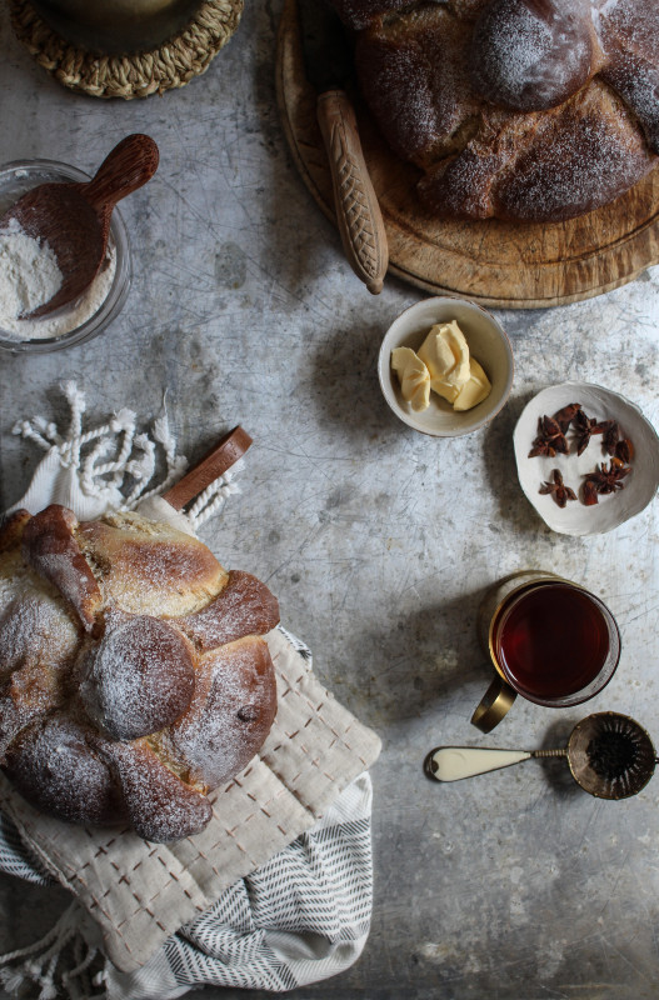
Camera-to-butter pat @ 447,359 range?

Approx. 69.0 cm.

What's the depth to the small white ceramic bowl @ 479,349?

Approx. 71.2 cm.

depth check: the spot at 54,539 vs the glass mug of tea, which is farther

The glass mug of tea.

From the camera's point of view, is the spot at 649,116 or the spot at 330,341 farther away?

The spot at 330,341.

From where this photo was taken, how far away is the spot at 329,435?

Approx. 74.3 cm.

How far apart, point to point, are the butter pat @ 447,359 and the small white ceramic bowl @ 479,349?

Approx. 3.3 cm.

